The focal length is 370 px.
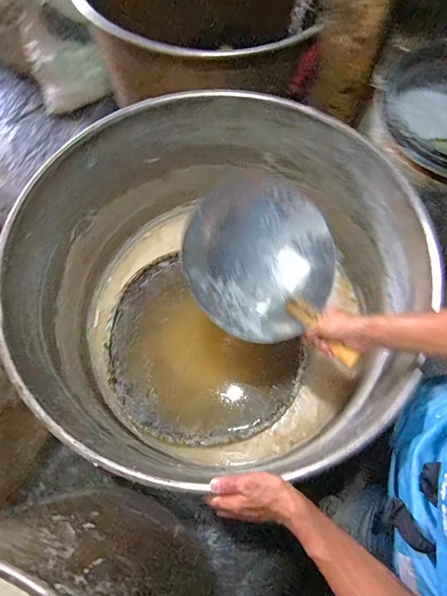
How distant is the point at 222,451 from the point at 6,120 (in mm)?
1831

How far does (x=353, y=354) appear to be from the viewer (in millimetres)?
600

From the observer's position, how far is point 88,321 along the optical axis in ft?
3.41

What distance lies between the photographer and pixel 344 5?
0.77 meters

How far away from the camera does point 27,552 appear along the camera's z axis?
608 millimetres

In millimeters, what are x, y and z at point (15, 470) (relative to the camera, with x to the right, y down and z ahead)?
(-620, 518, 1201)

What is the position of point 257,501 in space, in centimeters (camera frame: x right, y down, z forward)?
(4.6, 25.9, 48.5)

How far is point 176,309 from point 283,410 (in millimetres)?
411

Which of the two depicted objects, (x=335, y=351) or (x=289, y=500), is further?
(x=335, y=351)

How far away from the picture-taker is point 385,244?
32.32 inches

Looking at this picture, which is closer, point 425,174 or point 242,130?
point 425,174

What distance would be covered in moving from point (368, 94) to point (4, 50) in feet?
5.59

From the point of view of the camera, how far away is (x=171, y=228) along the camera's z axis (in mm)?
1148

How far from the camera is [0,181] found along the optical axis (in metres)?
1.73

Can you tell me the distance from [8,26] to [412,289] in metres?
1.95

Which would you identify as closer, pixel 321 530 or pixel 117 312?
pixel 321 530

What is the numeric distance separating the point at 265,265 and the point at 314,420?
0.47 metres

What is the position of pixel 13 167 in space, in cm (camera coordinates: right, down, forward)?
(-94.5, -59.8, 175.6)

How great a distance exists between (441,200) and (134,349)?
0.85 m

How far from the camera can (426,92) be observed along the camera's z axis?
3.222 feet

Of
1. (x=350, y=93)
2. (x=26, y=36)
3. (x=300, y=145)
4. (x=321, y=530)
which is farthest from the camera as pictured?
(x=26, y=36)

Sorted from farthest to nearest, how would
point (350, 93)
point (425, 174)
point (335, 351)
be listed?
point (350, 93) → point (425, 174) → point (335, 351)

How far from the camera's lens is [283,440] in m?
0.95
